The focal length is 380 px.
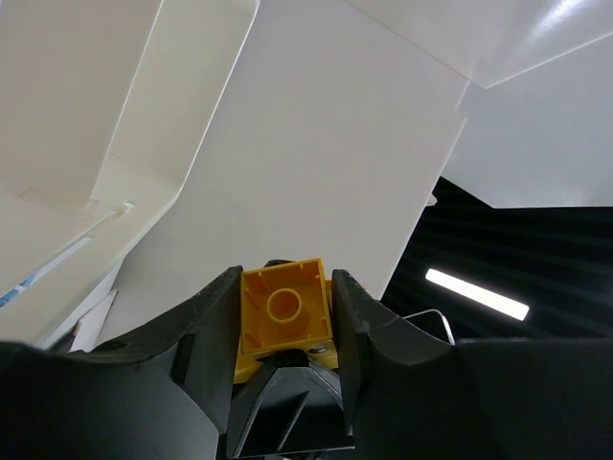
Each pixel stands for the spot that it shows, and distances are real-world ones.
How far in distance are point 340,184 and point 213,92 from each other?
0.575 metres

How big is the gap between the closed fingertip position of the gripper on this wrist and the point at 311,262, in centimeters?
1.2

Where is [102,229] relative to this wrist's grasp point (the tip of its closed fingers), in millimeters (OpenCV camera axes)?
(-89, -19, 22)

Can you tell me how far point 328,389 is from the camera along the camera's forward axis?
0.490ft

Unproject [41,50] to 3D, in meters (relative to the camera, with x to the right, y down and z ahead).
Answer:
(-0.108, -0.075, 0.150)

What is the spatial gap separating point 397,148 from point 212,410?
31.26 inches

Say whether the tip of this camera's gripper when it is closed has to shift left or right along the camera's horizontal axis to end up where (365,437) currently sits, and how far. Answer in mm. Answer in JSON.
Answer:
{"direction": "right", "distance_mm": 17}

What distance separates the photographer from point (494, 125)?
97.7 centimetres

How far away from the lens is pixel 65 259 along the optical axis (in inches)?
5.50

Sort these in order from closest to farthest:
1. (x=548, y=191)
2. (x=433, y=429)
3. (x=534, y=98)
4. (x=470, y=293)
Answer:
(x=433, y=429) < (x=534, y=98) < (x=548, y=191) < (x=470, y=293)

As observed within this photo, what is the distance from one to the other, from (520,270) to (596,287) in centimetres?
50.0

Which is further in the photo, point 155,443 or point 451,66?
point 451,66

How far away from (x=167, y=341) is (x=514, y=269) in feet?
9.581

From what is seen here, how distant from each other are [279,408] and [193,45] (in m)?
0.209

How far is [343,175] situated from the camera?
0.798 meters

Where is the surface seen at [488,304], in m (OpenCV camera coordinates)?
(1.267, 0.484, 2.617)

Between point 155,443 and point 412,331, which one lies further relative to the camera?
point 412,331

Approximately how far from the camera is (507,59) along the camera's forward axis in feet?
2.328

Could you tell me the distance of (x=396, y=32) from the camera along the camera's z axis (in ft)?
2.547

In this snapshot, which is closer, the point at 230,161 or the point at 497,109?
the point at 230,161

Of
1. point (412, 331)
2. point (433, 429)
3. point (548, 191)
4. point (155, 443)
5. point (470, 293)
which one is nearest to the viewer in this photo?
point (433, 429)

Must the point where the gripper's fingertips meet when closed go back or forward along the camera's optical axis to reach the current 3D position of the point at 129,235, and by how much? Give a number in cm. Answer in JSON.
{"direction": "forward", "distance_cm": 3.0}

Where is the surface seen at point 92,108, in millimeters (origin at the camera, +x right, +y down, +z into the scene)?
(-93, -54, 159)

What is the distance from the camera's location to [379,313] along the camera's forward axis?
95 millimetres

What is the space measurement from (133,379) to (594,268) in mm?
2664

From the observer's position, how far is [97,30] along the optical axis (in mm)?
149

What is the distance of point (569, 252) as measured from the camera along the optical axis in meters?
2.285
